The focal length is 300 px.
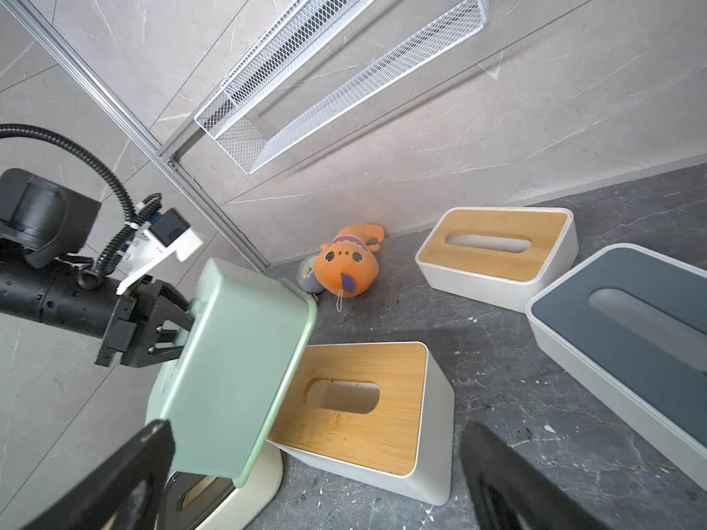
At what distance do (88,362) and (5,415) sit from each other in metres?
0.139

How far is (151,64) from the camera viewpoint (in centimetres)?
58.3

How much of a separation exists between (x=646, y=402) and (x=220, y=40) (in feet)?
2.347

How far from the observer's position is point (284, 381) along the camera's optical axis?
28.5cm

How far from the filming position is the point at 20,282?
0.223 metres

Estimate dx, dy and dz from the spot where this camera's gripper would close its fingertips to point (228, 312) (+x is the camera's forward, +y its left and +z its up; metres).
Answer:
(0.156, 0.101, 0.012)

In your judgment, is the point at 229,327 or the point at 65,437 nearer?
the point at 229,327

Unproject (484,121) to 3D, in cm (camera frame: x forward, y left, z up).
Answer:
(48.8, -20.0, 20.8)

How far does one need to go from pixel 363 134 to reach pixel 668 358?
48.4 cm

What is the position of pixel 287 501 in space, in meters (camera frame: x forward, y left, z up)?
(0.404, 0.093, -0.307)

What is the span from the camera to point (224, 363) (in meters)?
0.256

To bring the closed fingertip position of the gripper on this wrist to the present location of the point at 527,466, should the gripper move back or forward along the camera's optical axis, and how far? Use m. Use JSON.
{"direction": "back", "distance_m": 0.017}

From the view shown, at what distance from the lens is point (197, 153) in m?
0.731

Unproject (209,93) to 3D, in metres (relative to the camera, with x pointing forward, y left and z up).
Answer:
(0.580, 0.297, 0.328)

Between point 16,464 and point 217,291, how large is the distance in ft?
2.125

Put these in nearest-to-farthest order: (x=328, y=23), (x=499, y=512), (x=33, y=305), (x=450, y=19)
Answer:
(x=499, y=512) → (x=33, y=305) → (x=450, y=19) → (x=328, y=23)

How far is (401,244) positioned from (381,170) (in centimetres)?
14.9

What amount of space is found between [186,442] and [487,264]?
39.8 centimetres

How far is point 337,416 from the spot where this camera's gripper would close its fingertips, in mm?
269

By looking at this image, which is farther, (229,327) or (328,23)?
(328,23)

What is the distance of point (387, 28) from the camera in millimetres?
441

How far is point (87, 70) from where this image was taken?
0.630m

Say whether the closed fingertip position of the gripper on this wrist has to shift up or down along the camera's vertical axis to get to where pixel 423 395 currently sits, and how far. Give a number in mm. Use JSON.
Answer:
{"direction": "down", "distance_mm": 72}

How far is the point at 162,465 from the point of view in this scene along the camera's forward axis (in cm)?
8.2

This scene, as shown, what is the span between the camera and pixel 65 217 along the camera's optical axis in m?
0.235

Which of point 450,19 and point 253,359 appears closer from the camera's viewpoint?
point 253,359

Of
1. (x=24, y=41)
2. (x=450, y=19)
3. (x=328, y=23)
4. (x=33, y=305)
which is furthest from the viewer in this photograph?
(x=24, y=41)
